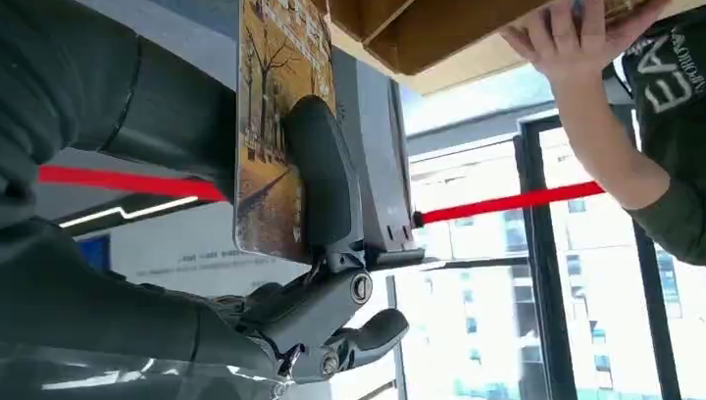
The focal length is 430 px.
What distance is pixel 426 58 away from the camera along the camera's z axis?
0.252m

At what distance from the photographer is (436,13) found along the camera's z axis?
25.0 centimetres

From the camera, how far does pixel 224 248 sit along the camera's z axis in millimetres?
3502

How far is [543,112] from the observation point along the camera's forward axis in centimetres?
309.2

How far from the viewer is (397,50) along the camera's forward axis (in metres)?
0.267

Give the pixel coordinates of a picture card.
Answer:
[274, 123]

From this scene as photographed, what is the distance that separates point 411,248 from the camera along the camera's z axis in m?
1.415

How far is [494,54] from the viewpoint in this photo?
0.570 m

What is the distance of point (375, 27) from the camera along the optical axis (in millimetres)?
240
